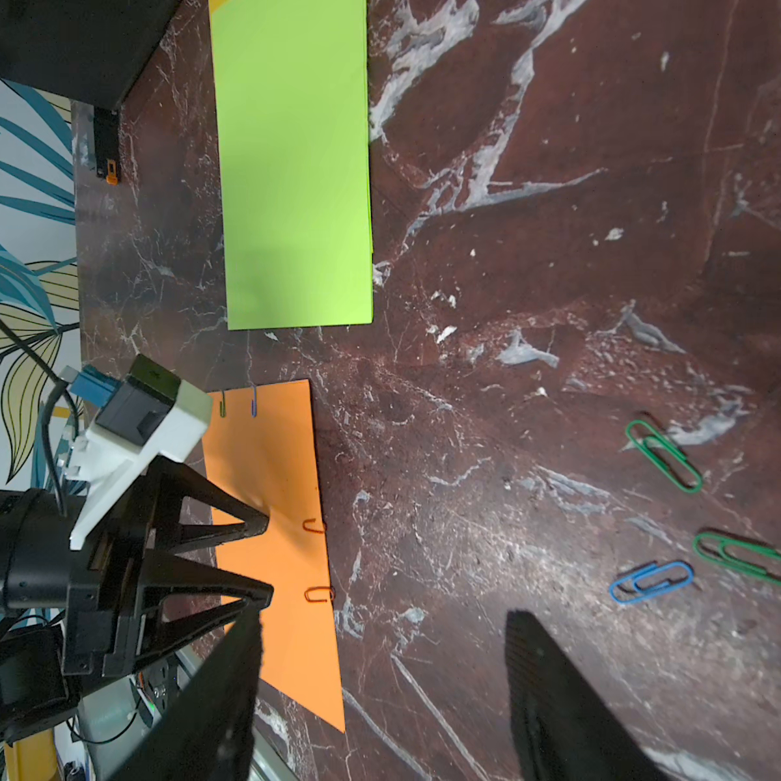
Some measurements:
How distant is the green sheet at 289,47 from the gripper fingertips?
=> Something like 11.8 inches.
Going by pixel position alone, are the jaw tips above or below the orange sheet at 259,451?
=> In the photo, the jaw tips are below the orange sheet at 259,451.
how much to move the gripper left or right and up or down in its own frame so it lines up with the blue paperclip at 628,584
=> Shift 3.6 inches to the right and 1.8 inches down.
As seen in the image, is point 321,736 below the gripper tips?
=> Yes.
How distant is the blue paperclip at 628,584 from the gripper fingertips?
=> Something like 4.5 inches.
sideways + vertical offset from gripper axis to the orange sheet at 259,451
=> The alignment correction needed for the orange sheet at 259,451 in the end effector's frame is 3.6 inches to the left and 3.8 inches down.
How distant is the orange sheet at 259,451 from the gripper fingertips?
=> Something like 9.6 inches.
